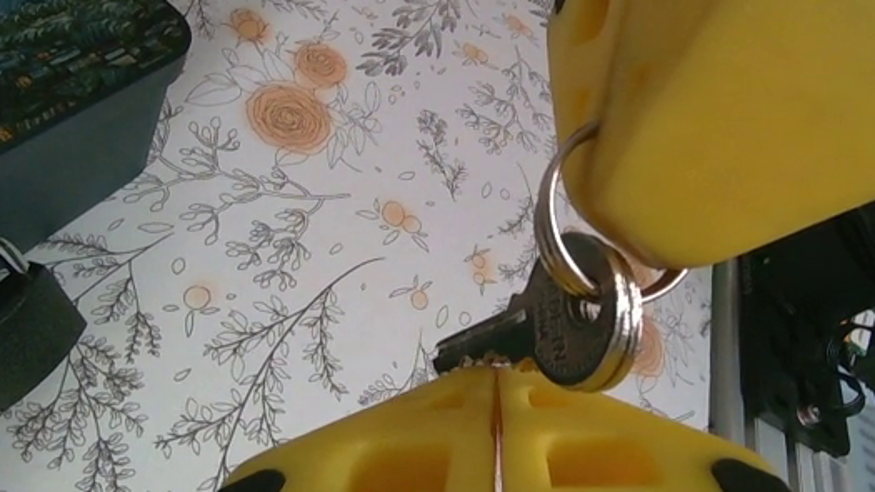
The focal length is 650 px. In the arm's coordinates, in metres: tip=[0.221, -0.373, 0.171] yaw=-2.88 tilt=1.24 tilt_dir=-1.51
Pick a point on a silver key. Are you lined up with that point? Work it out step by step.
Silver key: pixel (580, 331)
Spot straight below the gripper: (498, 393)
Error right in the image ≈ -0.006 m (measured in the arm's xy plane; from this camera angle, the point appears right of the landing spot)
Error up in the image ≈ -0.005 m (measured in the arm's xy plane; from this camera angle, the point appears above the landing spot)
Image right, in the arm's axes = (cos(yaw), sin(yaw)) = (cos(-2.88), sin(-2.88)) = (-0.966, -0.259)
Image up, in the arm's axes = (-sin(yaw), cos(yaw)) = (0.259, -0.966)
Move = error right · image right + error up · image up = -0.006 · (-0.966, -0.259) + (-0.005) · (0.259, -0.966) = (0.005, 0.006) m
Goal = tip + move = (0.221, -0.373) + (0.005, 0.006) = (0.226, -0.367) m
Distance to move = √(0.005² + 0.006²) = 0.008 m
Lined up (within 0.02 m)? 0.008 < 0.02, so yes
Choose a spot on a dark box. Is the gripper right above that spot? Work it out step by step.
Dark box: pixel (47, 74)
Spot straight below the gripper: (498, 393)
Error right in the image ≈ -0.094 m
Error up in the image ≈ 0.093 m
Image right, in the arm's axes = (cos(yaw), sin(yaw)) = (cos(-2.88), sin(-2.88)) = (-0.966, -0.259)
Image up, in the arm's axes = (-sin(yaw), cos(yaw)) = (0.259, -0.966)
Move = error right · image right + error up · image up = -0.094 · (-0.966, -0.259) + 0.093 · (0.259, -0.966) = (0.115, -0.065) m
Goal = tip + move = (0.221, -0.373) + (0.115, -0.065) = (0.336, -0.438) m
Distance to move = √(0.115² + (-0.065)²) = 0.132 m
Lined up (within 0.02 m)? 0.132 ≥ 0.02, so no
